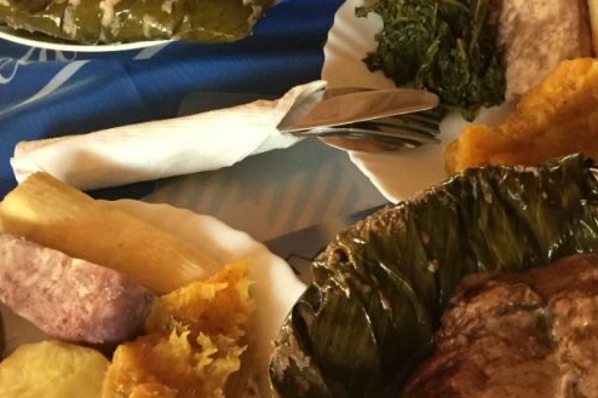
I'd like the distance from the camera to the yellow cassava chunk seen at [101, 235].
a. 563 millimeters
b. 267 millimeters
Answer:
a
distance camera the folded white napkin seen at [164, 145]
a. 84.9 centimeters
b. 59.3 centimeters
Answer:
b
